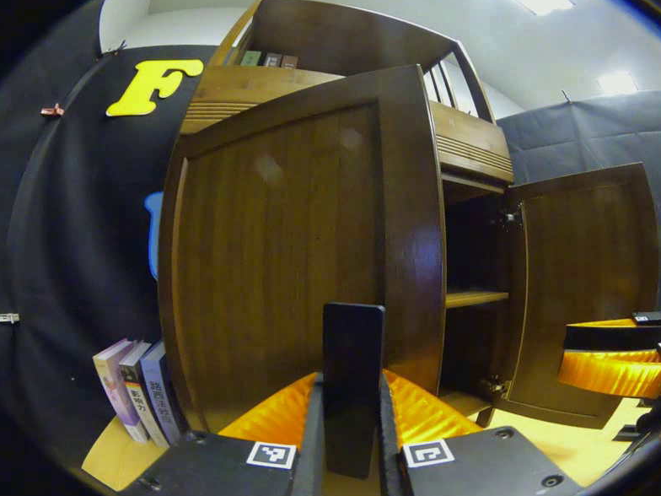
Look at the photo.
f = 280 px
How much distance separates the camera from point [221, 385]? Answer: About 20.5 cm
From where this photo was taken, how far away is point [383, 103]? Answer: About 15.1 cm
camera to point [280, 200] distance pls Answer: About 18.2 cm
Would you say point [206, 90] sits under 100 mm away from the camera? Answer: No
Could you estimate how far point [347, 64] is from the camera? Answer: About 68.2 cm
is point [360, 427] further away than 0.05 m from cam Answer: Yes
